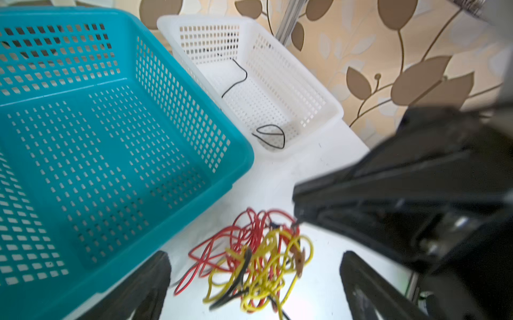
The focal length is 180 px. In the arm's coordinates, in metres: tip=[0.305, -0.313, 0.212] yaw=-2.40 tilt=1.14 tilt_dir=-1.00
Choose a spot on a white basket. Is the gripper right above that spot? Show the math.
White basket: pixel (319, 111)
Spot straight below the gripper: (204, 287)
Gap right in the picture ≈ 0.204 m
Gap up in the picture ≈ 0.322 m
Picture right, in the arm's axes = (cos(yaw), sin(yaw)) = (cos(-2.40), sin(-2.40)) = (-0.737, -0.675)
Picture up, in the arm's axes = (-sin(yaw), cos(yaw)) = (0.675, -0.737)
Move = gap right · picture right + gap up · picture up = 0.204 · (-0.737, -0.675) + 0.322 · (0.675, -0.737) = (0.067, -0.375) m
New position = tip + move = (0.305, -0.313) + (0.067, -0.375) = (0.372, -0.688) m
Length of the move = √(0.067² + (-0.375)²) = 0.381 m
Lined up (within 0.02 m)? 0.381 ≥ 0.02, so no
